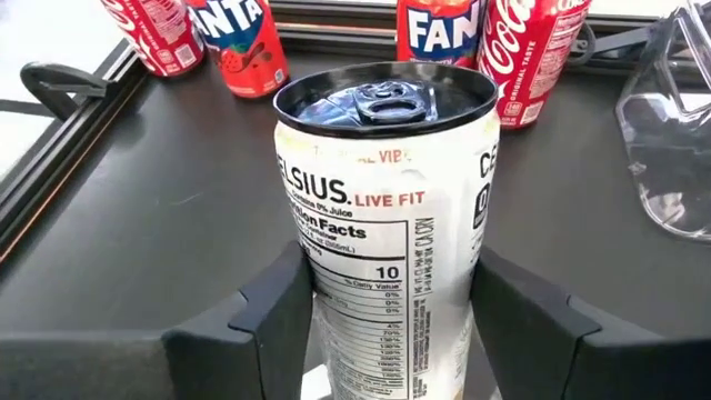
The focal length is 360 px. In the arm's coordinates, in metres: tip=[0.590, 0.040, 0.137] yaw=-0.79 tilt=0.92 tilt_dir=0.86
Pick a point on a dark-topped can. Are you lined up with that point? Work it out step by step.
Dark-topped can: at (386, 137)
Going straight down, the gripper lands at: (392, 266)
Offset right in the picture ≈ 0.001 m
Offset up in the picture ≈ 0.004 m
Picture right, in the arm's axes = (cos(yaw), sin(yaw)) = (cos(-0.79), sin(-0.79)) = (0.704, -0.710)
Picture up, in the arm's axes = (-sin(yaw), cos(yaw)) = (0.710, 0.704)
Move = offset right * picture right + offset up * picture up = 0.001 * (0.704, -0.710) + 0.004 * (0.710, 0.704) = (0.004, 0.002) m
New position = tip + move = (0.590, 0.040) + (0.004, 0.002) = (0.594, 0.042) m
Distance to move = sqrt(0.004^2 + 0.002^2) = 0.004 m
Lined up (within 0.02 m)? 0.004 < 0.02, so yes
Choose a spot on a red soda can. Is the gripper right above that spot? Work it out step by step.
Red soda can: at (167, 39)
Going straight down, the gripper lands at: (392, 266)
Offset right in the picture ≈ -0.179 m
Offset up in the picture ≈ 0.232 m
Picture right, in the arm's axes = (cos(yaw), sin(yaw)) = (cos(-0.79), sin(-0.79)) = (0.704, -0.710)
Picture up, in the arm's axes = (-sin(yaw), cos(yaw)) = (0.710, 0.704)
Move = offset right * picture right + offset up * picture up = -0.179 * (0.704, -0.710) + 0.232 * (0.710, 0.704) = (0.039, 0.290) m
New position = tip + move = (0.590, 0.040) + (0.039, 0.290) = (0.629, 0.330) m
Distance to move = sqrt(0.039^2 + 0.290^2) = 0.293 m
Lined up (within 0.02 m)? 0.293 >= 0.02, so no
